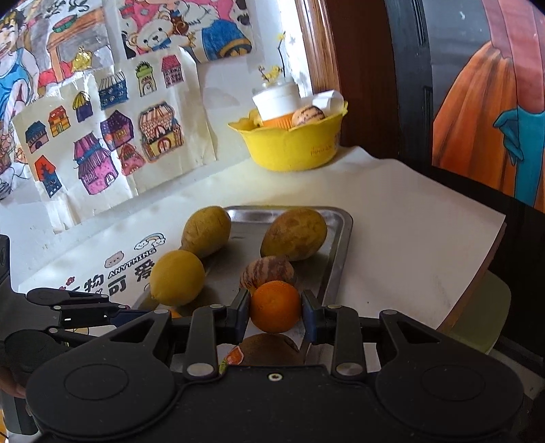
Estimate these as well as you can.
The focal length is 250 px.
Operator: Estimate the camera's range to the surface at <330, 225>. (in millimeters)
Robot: 305 mm
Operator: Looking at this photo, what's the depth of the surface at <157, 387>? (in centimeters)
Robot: 4.5 cm
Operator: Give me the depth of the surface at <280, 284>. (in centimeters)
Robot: 13.3 cm
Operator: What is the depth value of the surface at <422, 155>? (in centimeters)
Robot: 58.1 cm
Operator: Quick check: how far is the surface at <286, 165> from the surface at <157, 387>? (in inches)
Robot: 16.2 in
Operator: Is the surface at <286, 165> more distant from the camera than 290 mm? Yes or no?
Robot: yes
